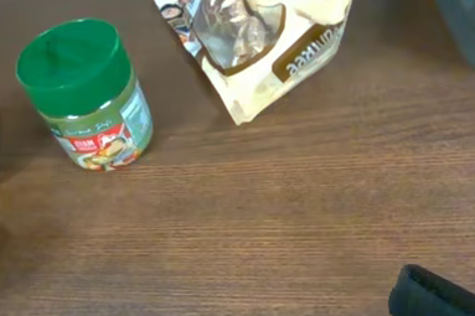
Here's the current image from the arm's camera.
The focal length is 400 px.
(1) If the robot picked up the windowed snack pouch near x=270, y=17 and carried it over to the green-lidded jar near x=81, y=93, would it move up or down in the image?
A: up B: down
Solution: B
(2) Going by the image alone, is the green-lidded jar near x=81, y=93 on the right or the left of the windowed snack pouch near x=270, y=17?
A: left B: right
Solution: A
